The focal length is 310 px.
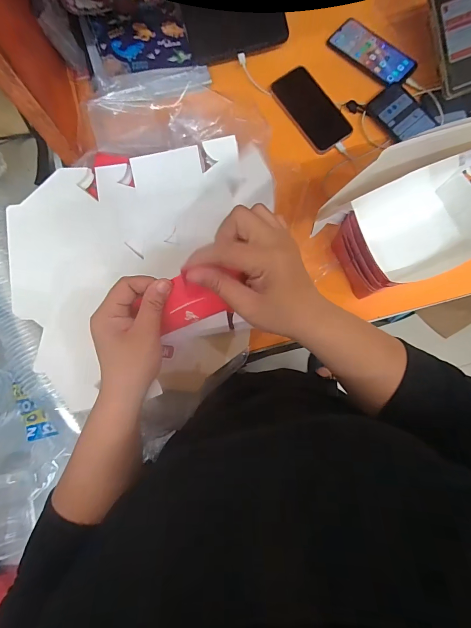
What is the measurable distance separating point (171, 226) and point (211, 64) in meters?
0.338

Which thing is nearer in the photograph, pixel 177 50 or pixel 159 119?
pixel 159 119

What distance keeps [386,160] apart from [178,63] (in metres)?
0.441

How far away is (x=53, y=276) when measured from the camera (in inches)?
17.56

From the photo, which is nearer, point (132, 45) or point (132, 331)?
point (132, 331)

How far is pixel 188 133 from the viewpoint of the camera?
1.597ft

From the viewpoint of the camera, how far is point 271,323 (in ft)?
0.867

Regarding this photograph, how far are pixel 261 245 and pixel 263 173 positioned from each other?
0.598 ft

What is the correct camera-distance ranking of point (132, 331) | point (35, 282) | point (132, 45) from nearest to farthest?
point (132, 331) < point (35, 282) < point (132, 45)

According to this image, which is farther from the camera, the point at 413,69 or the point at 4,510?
the point at 413,69

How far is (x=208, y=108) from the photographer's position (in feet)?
1.539

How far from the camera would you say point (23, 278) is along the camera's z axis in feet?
1.429

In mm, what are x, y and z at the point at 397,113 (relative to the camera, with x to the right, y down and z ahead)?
(292, -359, 559)

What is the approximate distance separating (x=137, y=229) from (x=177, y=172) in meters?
0.111

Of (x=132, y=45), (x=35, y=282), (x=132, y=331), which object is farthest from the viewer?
(x=132, y=45)

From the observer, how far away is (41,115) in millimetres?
431

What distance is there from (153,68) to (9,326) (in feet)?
1.635

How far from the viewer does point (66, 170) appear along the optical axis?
0.490 meters

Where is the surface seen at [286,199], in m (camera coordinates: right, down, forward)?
(0.085, -0.192, 0.521)

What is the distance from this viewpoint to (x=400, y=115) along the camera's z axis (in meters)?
0.560

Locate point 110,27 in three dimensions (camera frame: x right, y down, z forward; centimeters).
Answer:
(-22.0, -50.5, 54.9)

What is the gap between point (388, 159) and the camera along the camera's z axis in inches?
13.92

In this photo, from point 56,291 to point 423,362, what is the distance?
0.471 metres
